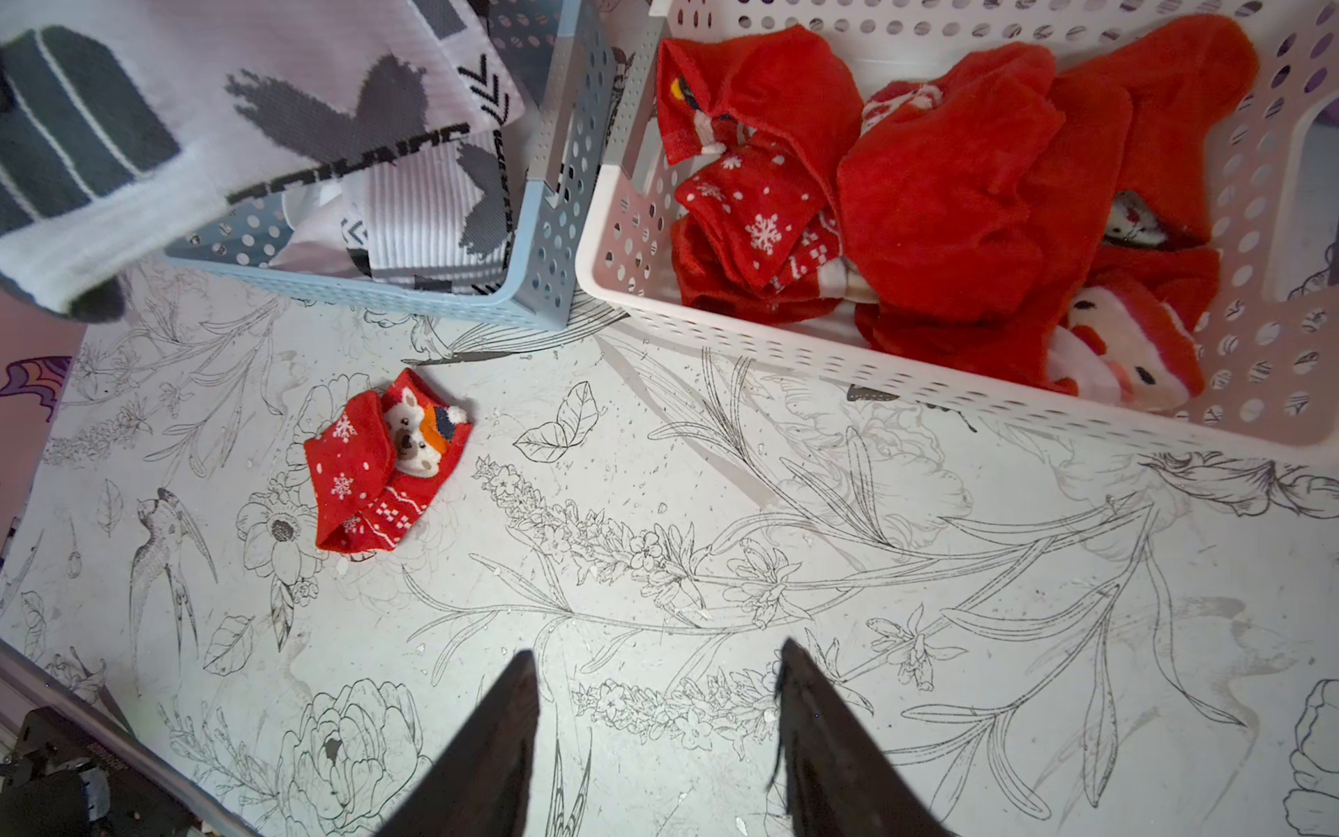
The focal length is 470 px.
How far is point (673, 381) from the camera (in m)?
0.301
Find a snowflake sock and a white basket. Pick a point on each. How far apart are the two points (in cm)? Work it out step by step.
Snowflake sock: pixel (383, 457), depth ≈ 32.0 cm
White basket: pixel (895, 39), depth ≈ 27.6 cm
Offset across the image ≈ 40.0 cm
Depth offset = 32.0 - 27.6 = 4.4 cm
Total distance = √(offset across the image² + depth offset²) = √(40.0² + 4.4²) = 40.2 cm
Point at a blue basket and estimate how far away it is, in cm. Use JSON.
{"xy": [560, 178], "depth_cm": 26.8}
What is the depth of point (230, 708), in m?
0.355
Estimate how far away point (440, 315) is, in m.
0.354
